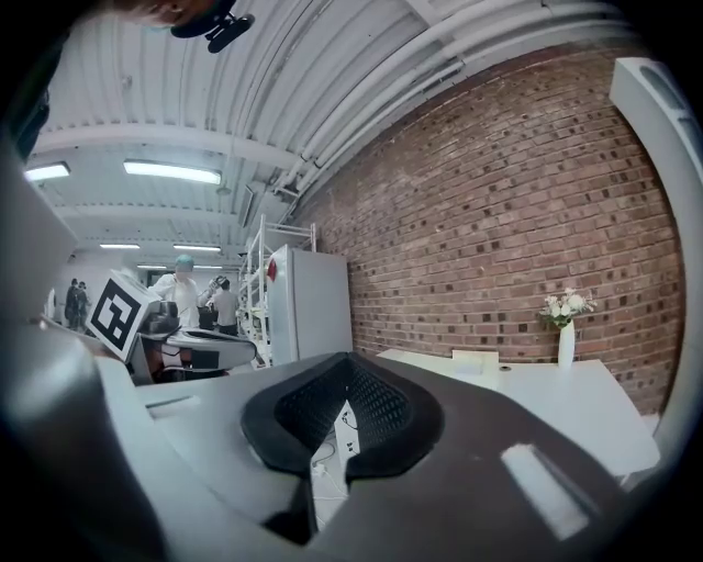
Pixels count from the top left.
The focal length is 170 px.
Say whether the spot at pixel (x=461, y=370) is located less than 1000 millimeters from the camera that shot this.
yes
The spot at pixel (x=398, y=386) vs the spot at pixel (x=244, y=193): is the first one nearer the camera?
yes
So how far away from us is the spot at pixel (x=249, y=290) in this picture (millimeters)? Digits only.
2070
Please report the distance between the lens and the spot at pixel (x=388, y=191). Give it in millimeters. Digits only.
1163
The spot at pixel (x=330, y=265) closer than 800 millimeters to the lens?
no
